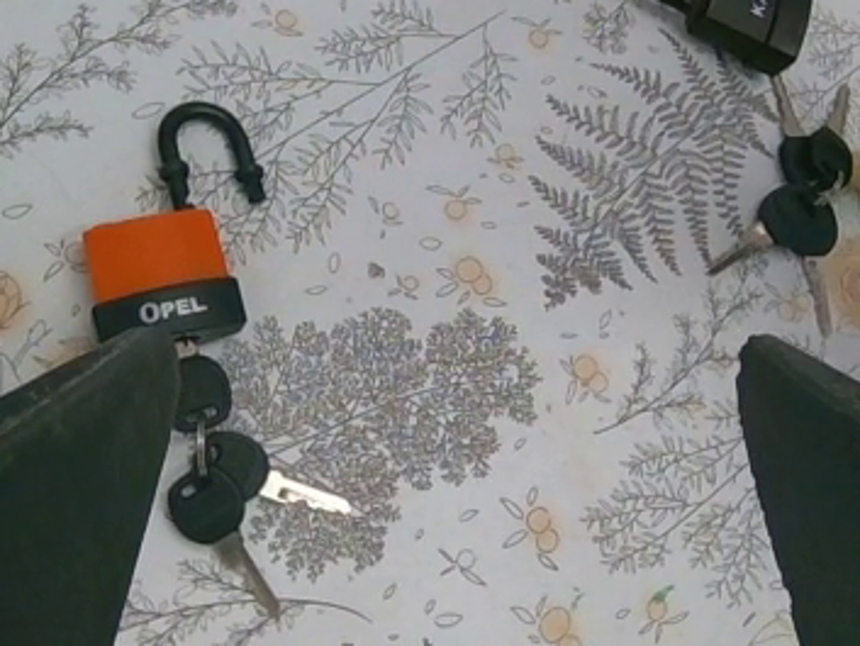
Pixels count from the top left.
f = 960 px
If you covered the half of the photo that doesn't show the black KAIJIN padlock at [744, 3], which half would stay visible, right or left? Right.
If this photo were flipped top-to-bottom, which side of the black KAIJIN padlock at [744, 3] would the small key at [203, 410] be on: right or left? Left.
From the camera's view, which side of the small key at [203, 410], left or right, is farther from the gripper? Left.
